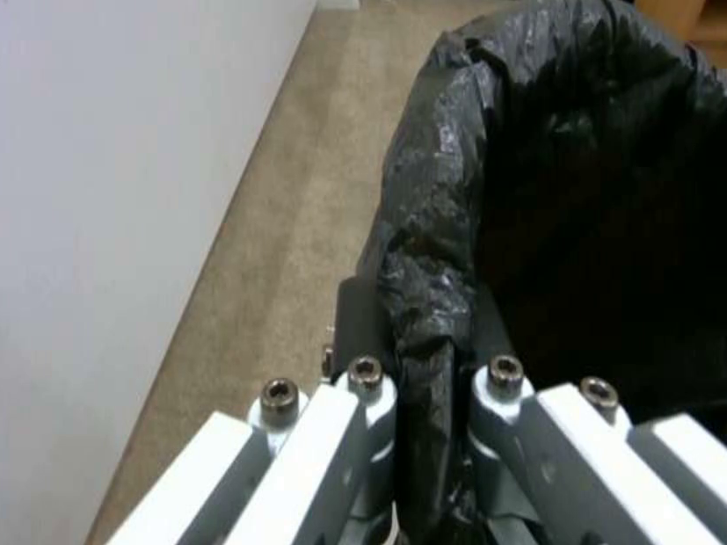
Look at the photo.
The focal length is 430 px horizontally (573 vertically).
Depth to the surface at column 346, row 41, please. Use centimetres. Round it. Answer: Estimated at 123 cm.
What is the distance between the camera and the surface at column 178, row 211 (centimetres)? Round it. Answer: Roughly 63 cm from the viewpoint.
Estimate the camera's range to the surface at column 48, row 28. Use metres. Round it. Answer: Around 0.39 m.
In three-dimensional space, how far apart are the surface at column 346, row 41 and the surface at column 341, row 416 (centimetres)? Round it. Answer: ~126 cm
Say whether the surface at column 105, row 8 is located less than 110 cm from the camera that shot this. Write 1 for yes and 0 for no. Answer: 1
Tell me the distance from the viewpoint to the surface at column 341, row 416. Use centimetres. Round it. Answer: Estimated at 8 cm.
